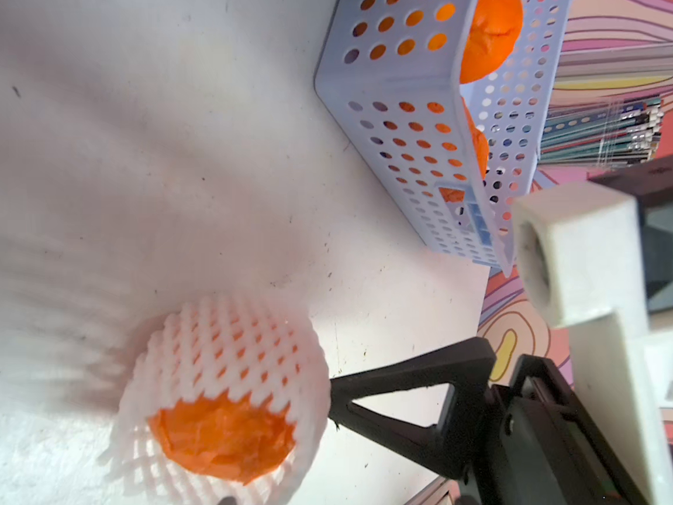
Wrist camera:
What would a ruler say the orange at pixel x=229, y=440 is, lengthwise?
Answer:
47 mm
